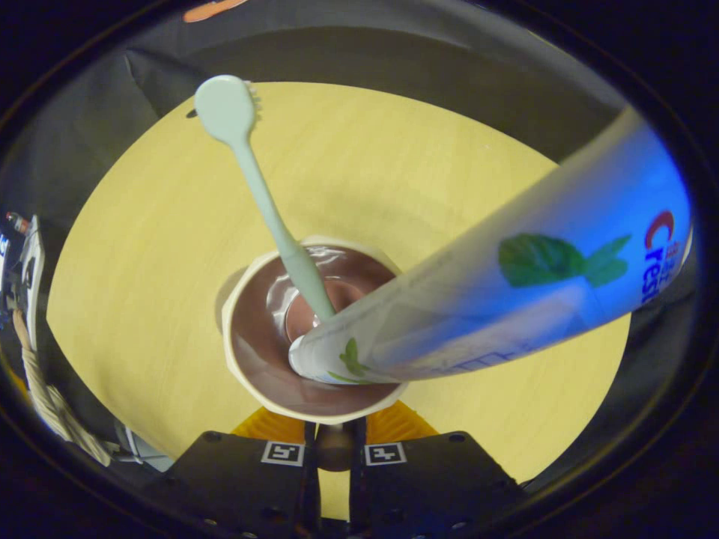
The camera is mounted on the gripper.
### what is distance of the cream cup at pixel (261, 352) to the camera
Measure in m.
0.089 m

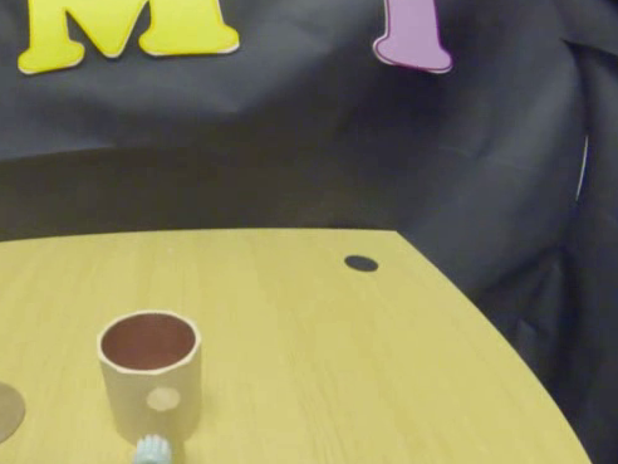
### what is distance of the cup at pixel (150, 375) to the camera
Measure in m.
0.220 m

